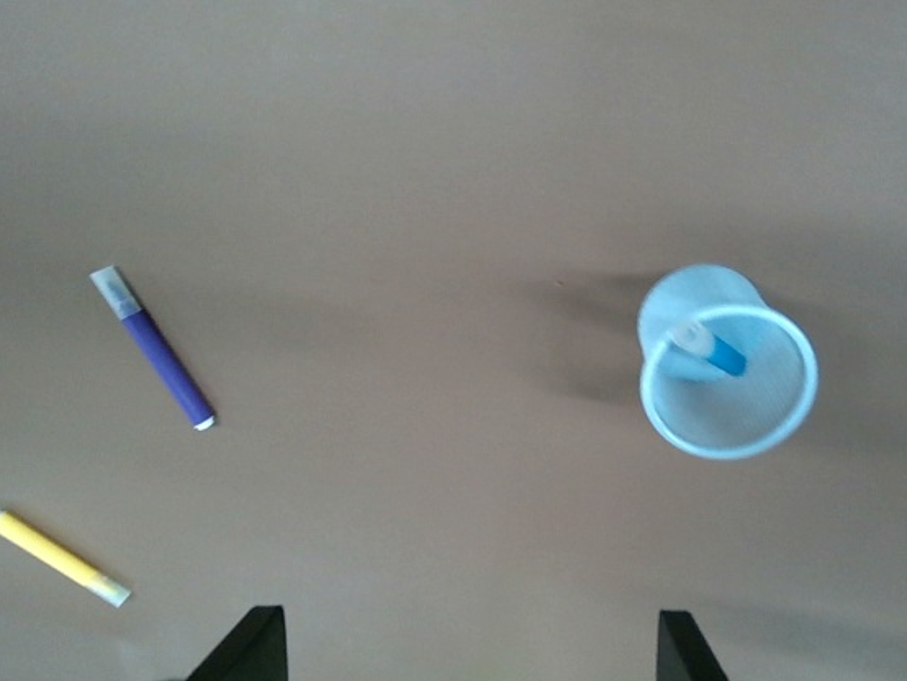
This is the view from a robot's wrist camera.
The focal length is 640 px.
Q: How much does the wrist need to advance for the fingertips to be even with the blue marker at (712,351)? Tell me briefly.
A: Around 171 mm forward.
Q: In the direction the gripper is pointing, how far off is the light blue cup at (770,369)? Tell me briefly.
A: Around 228 mm to go.
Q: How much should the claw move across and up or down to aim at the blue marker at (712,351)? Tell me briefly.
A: 112 mm right and 63 mm up.
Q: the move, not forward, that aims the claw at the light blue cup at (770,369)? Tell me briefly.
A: Just 166 mm right and 50 mm up.
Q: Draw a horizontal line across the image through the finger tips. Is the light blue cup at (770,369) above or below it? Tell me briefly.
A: The light blue cup at (770,369) appears above the finger tips in the image.
